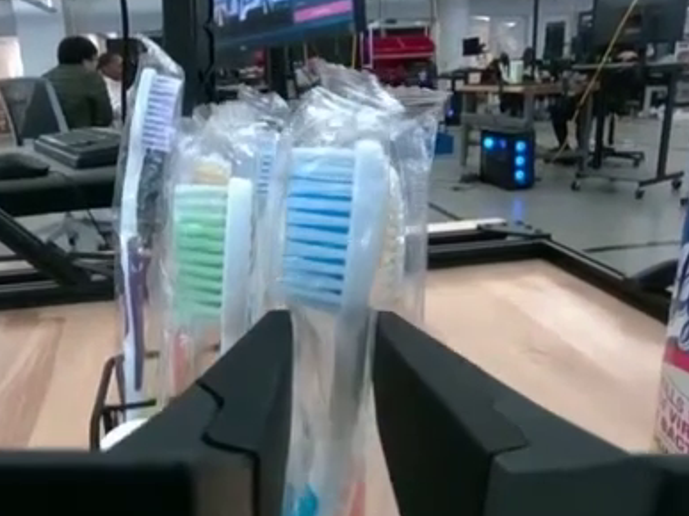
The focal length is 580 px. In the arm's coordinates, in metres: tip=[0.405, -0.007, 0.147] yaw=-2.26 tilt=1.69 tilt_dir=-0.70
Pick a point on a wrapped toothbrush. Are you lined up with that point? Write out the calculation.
Wrapped toothbrush: pixel (328, 260)
Where the gripper would land if it went straight down: (331, 332)
Offset right in the picture ≈ 0.000 m
Offset up in the picture ≈ -0.001 m
Picture right, in the arm's axes = (cos(yaw), sin(yaw)) = (cos(-2.26), sin(-2.26)) = (-0.636, -0.772)
Picture up, in the arm's axes = (-sin(yaw), cos(yaw)) = (0.772, -0.636)
Move = offset right × picture right + offset up × picture up = 0.000 × (-0.636, -0.772) + (-0.001) × (0.772, -0.636) = (-0.001, 0.001) m
Goal = tip + move = (0.405, -0.007) + (-0.001, 0.001) = (0.404, -0.006) m
Distance to move = √((-0.001)² + 0.001²) = 0.001 m
Lined up (within 0.02 m)? 0.001 < 0.02, so yes
